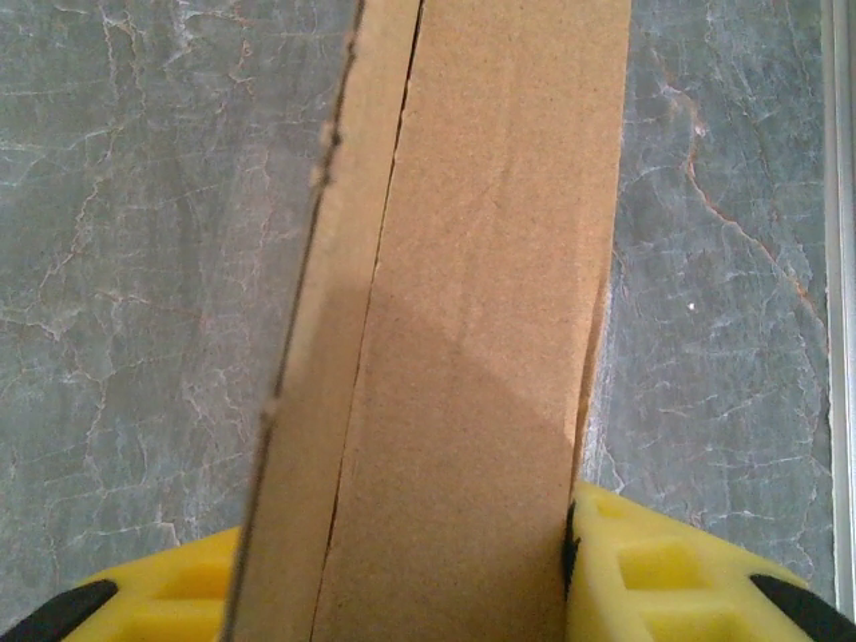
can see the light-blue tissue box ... No.
